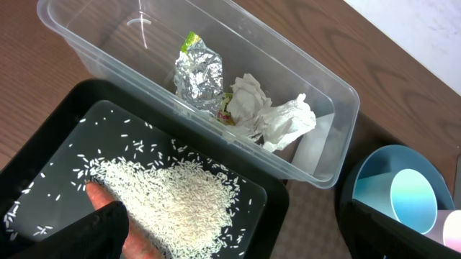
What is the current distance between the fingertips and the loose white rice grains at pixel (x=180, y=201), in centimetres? 19.6 cm
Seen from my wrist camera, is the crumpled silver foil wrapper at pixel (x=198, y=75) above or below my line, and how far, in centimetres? up: 0.6 cm
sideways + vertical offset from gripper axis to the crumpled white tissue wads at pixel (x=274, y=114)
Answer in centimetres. right: 5.1 cm, then down: 3.6 cm
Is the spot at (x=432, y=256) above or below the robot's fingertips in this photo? below
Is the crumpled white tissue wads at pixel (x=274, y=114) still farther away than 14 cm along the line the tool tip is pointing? yes
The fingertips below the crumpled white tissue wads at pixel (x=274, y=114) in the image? yes
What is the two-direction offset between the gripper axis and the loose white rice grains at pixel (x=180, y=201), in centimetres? left: 6.0 cm, then down: 12.4 cm
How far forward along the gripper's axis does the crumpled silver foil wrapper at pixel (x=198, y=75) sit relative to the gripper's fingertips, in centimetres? 21.6 cm
